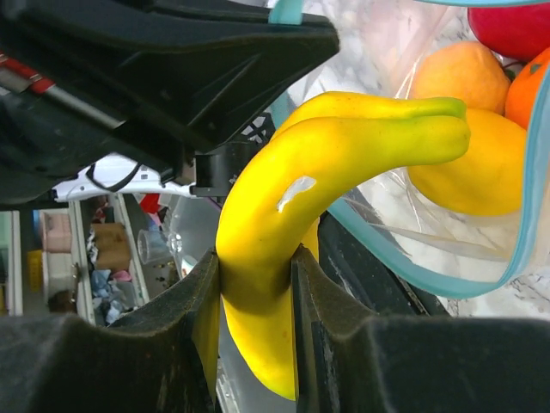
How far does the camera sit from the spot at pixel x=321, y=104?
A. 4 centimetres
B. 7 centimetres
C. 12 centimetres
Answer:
C. 12 centimetres
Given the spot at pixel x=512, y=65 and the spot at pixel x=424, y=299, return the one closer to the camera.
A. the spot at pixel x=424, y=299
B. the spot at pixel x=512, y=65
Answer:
B. the spot at pixel x=512, y=65
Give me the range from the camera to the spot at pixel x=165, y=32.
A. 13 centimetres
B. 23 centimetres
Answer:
A. 13 centimetres
